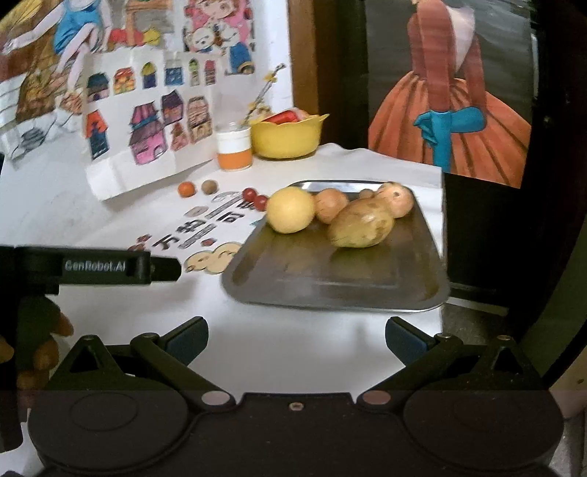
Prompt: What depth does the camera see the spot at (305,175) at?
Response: 53.8 cm

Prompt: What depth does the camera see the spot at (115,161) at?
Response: 37.5 cm

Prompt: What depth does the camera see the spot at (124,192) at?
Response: 41.0 cm

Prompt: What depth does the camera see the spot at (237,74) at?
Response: 57.5 cm

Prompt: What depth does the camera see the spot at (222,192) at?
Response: 48.2 cm

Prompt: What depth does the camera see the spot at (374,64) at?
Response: 73.1 cm

